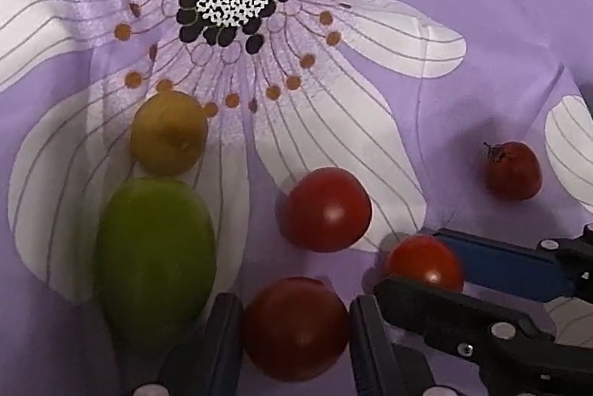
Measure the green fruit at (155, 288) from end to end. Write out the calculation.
Actual span ≈ 4.6 cm
Endpoints: (155, 177), (155, 352)
Span in pixels = 352 - 177 = 175 px
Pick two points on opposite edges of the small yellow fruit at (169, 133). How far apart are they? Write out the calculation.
Actual span ≈ 2.5 cm
Endpoints: (130, 133), (207, 133)
Span in pixels = 207 - 130 = 77 px
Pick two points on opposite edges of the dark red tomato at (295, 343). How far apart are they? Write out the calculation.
Actual span ≈ 2.7 cm
Endpoints: (295, 277), (295, 381)
Span in pixels = 381 - 277 = 104 px
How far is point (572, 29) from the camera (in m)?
0.384
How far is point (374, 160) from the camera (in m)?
0.195
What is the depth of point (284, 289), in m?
0.116
